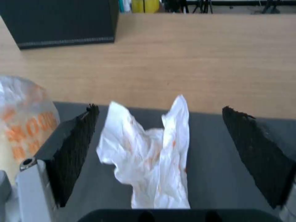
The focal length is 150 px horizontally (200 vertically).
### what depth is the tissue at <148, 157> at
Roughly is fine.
16cm

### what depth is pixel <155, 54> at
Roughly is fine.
29cm

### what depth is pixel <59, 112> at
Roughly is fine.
21cm

